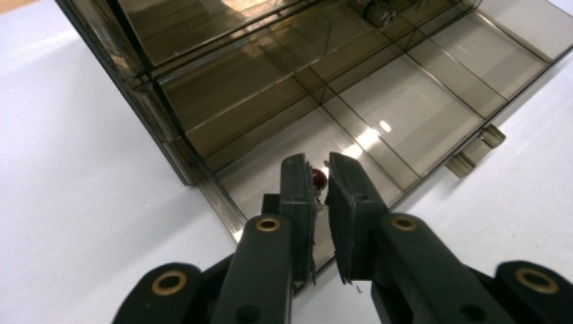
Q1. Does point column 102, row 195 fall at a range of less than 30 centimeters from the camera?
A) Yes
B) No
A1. A

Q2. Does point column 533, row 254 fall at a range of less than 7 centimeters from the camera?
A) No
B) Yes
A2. A

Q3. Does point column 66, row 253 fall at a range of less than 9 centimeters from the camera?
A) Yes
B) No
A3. B

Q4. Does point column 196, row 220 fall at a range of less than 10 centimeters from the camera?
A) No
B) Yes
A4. A

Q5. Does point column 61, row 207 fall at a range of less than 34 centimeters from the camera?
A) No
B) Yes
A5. B

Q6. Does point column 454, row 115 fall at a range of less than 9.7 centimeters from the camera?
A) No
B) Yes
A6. A

